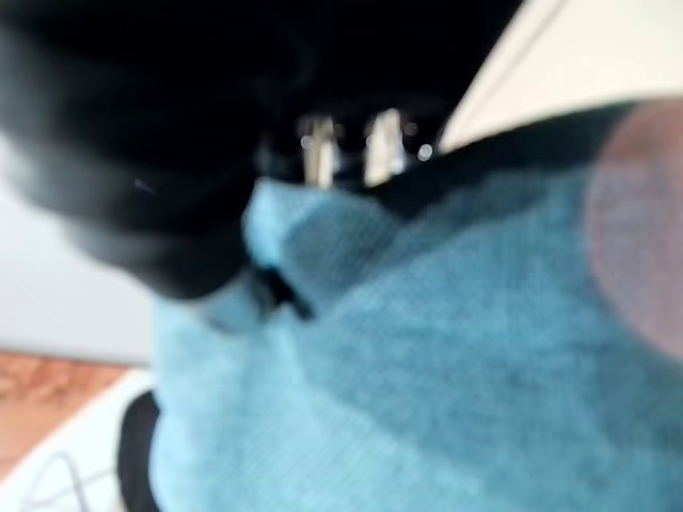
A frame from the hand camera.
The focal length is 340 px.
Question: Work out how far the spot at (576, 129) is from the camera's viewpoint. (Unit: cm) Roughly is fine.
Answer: About 8 cm from the camera.

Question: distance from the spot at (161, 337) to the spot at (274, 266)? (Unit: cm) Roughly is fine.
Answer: About 4 cm.

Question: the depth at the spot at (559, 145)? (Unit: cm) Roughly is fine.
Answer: Somewhere near 8 cm.

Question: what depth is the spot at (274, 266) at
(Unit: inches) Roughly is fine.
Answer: About 4 in from the camera.

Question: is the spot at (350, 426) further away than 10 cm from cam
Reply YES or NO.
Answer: NO

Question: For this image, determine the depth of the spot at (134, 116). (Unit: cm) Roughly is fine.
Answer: 5 cm, roughly.

